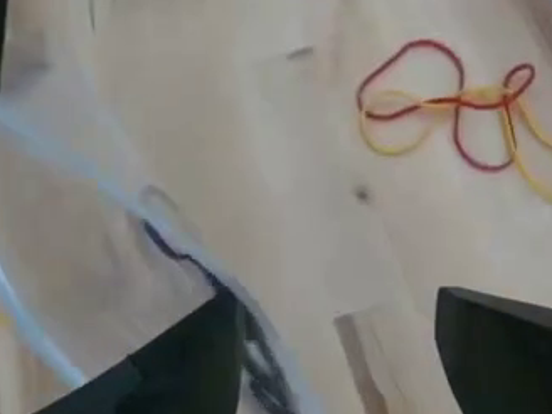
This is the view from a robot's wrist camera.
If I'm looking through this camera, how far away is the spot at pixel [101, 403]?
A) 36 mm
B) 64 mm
B
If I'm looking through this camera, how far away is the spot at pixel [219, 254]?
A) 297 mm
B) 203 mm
A
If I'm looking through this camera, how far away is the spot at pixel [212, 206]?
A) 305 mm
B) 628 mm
A
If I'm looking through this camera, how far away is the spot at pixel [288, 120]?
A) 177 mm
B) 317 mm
B
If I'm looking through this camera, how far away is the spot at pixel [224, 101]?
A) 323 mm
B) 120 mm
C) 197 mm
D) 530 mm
A
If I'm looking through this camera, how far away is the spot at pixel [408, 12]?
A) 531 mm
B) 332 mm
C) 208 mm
B
